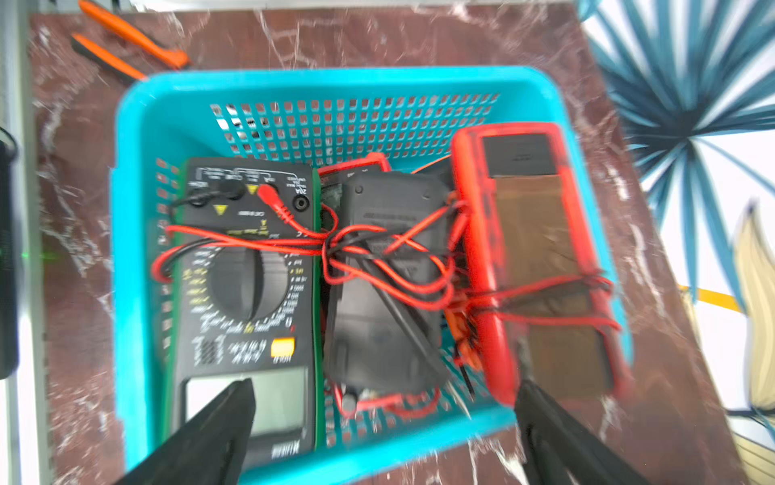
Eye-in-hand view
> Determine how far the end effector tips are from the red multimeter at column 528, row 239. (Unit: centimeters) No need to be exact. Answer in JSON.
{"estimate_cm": 15}
